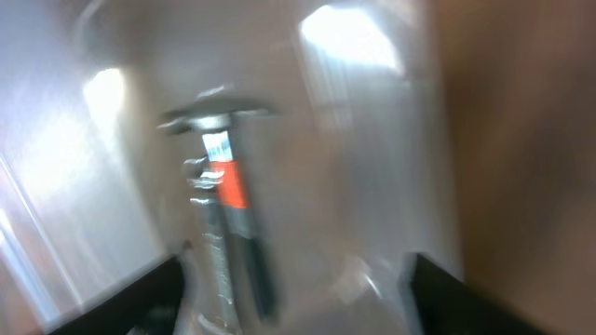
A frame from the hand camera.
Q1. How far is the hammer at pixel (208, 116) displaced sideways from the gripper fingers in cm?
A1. left 6.6 cm

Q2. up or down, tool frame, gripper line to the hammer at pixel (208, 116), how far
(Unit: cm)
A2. up 1.1 cm

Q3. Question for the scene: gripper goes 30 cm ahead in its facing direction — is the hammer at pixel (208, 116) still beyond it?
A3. no

